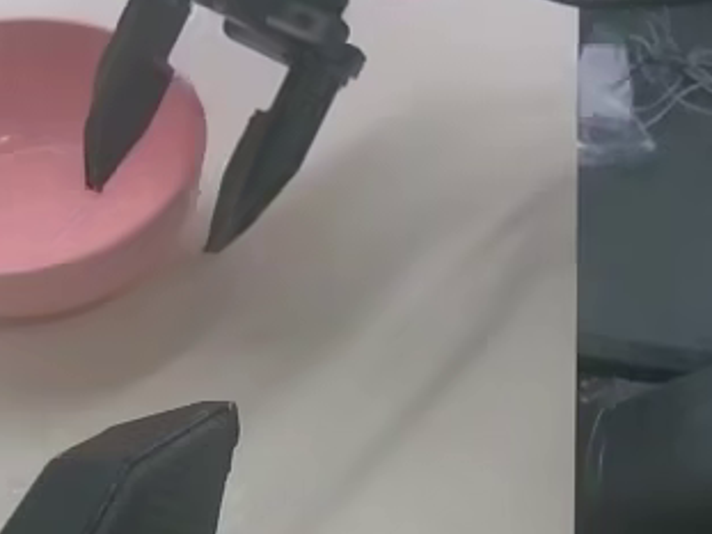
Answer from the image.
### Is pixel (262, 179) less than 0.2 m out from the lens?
nope

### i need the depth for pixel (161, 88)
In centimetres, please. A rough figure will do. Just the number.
33

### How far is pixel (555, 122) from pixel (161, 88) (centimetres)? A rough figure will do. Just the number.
19

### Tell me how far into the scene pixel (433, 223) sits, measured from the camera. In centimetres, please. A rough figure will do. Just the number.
39

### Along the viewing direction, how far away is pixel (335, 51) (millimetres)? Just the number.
311

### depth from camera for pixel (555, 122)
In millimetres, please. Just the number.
433

